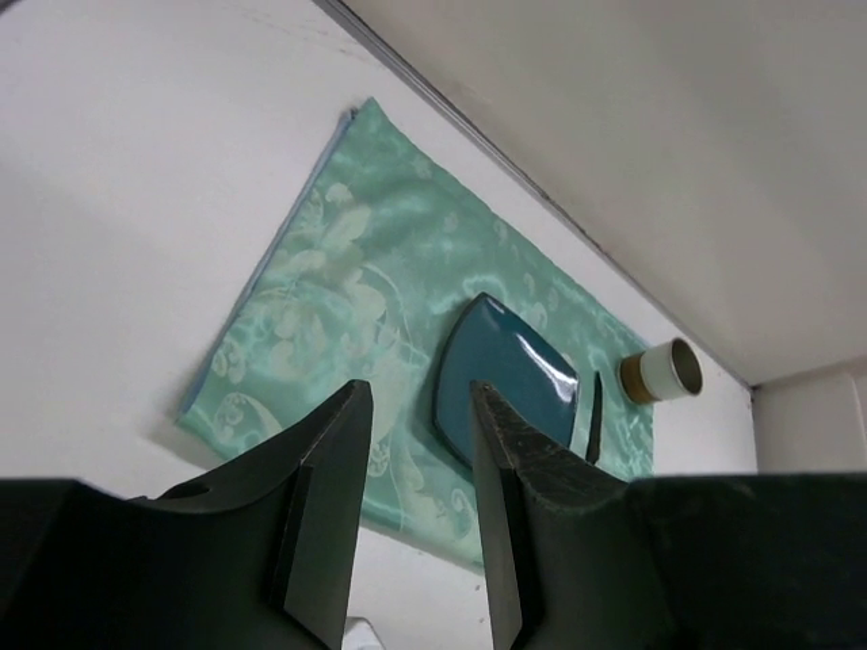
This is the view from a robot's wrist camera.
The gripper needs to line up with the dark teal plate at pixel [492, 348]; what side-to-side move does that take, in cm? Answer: Right 6.3 cm
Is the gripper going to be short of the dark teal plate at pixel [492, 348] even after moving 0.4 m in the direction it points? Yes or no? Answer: No
